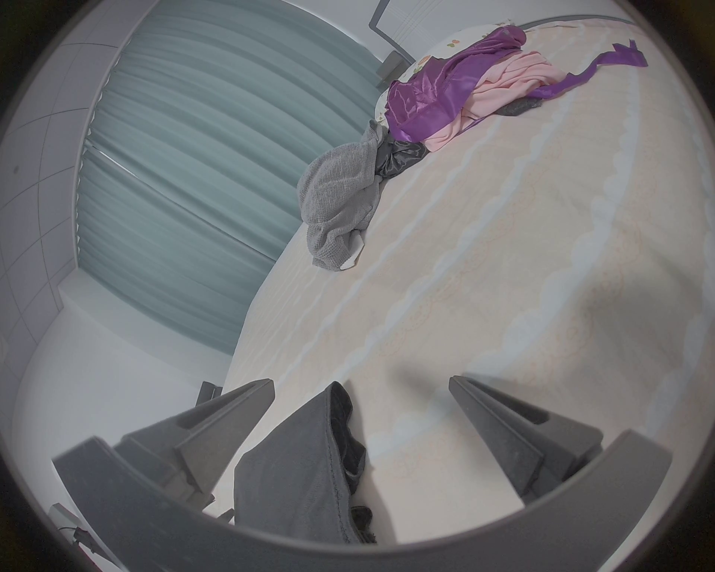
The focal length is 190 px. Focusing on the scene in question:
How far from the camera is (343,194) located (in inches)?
11.09

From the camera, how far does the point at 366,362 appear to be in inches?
6.17

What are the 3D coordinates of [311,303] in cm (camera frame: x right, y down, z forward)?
(-7.7, 3.0, 32.0)

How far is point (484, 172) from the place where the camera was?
0.465ft

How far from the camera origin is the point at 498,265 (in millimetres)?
103

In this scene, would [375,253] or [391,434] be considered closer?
[391,434]

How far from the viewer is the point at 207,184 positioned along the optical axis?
109.4 cm

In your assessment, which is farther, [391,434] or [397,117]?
[397,117]

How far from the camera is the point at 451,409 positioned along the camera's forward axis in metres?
0.09

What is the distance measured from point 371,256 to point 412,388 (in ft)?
0.52

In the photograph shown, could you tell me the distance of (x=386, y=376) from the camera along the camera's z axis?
13.3 centimetres

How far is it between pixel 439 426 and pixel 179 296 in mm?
2402

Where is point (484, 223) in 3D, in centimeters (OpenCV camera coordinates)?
(9.5, -4.6, 12.4)

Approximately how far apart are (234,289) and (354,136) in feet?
5.42

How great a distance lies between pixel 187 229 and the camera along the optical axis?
124.4 centimetres

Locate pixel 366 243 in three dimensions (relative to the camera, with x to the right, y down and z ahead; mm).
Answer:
(14, -59, 264)

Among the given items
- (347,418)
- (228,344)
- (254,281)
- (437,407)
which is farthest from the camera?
(228,344)

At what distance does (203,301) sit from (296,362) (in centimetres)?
204.2

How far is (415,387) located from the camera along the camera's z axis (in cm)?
11.1

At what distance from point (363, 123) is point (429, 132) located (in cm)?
122.6

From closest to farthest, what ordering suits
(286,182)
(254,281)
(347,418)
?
(347,418) → (286,182) → (254,281)

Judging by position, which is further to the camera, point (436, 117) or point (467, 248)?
point (436, 117)
